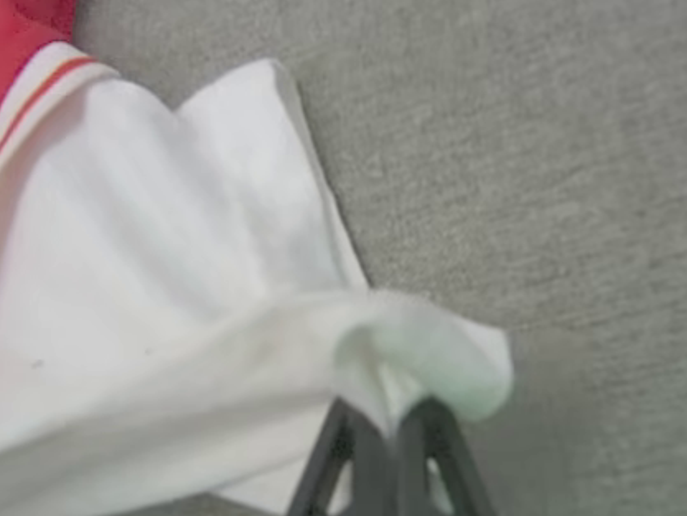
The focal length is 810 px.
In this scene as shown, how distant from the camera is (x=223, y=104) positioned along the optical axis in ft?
0.537

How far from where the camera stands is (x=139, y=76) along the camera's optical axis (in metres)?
0.197

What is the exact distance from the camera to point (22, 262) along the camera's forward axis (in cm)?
15.9

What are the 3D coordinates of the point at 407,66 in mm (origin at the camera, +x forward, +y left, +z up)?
(159, -12, 36)

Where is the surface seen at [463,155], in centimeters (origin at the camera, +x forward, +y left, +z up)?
(14.3, -2.1, 1.8)

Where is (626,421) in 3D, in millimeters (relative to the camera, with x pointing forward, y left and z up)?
(109, -40, -23)

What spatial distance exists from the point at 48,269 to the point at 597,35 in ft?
0.359

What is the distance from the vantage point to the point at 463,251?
0.133 metres

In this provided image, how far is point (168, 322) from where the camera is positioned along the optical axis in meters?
0.137

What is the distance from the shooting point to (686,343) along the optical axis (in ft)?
0.367

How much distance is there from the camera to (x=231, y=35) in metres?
0.189

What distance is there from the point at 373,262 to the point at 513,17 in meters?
0.055

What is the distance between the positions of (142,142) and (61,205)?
0.020 m

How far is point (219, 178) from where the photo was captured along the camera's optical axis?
154 millimetres

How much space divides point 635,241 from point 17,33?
6.31 inches

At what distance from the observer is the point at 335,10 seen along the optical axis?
17.7 centimetres

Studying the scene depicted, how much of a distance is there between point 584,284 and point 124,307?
0.258 ft
